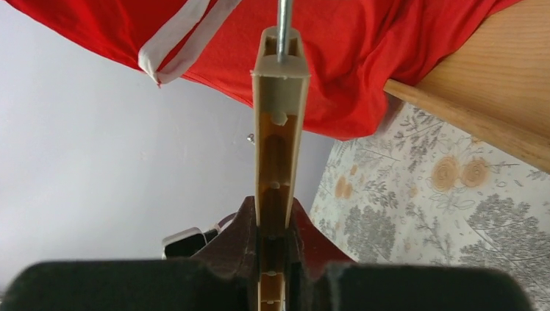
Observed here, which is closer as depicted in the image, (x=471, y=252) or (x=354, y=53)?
(x=471, y=252)

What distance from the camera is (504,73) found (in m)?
0.291

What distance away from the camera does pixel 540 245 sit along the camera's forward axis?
0.735 feet

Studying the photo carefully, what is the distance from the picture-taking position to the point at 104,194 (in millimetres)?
721

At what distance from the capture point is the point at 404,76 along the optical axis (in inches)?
16.49

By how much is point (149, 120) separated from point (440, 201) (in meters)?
0.583

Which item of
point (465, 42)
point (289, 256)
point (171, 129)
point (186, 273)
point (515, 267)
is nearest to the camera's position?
point (186, 273)

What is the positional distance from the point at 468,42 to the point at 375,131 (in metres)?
0.199

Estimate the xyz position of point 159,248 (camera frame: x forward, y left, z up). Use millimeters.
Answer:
(773, 283, -229)

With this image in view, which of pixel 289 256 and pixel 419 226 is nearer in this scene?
pixel 289 256

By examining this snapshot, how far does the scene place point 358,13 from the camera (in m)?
0.448

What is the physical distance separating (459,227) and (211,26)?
0.316 m

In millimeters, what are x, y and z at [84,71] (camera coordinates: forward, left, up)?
(648, 386, 170)

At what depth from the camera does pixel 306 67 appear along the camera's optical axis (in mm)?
77

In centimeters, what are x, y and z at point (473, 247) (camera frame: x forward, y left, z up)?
(27.8, -17.7, -8.2)

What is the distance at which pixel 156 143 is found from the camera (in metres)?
0.704

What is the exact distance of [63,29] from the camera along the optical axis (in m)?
0.275

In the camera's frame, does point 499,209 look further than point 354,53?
No

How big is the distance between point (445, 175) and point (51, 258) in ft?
2.802

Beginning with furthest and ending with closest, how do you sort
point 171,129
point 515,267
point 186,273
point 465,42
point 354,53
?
point 171,129
point 354,53
point 465,42
point 515,267
point 186,273

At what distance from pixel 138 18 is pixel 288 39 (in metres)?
0.253

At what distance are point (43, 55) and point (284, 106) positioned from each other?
0.743 metres

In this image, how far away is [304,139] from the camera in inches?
28.89
